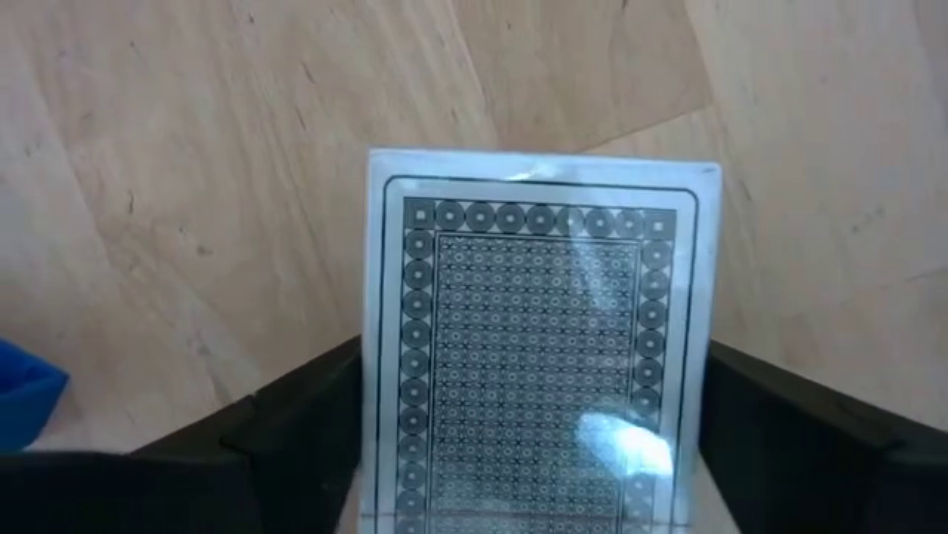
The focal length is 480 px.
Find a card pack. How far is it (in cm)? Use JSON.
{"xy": [536, 370], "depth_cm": 8.9}
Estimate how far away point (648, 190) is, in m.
0.086
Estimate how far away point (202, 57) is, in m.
0.101
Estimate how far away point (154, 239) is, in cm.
10.4
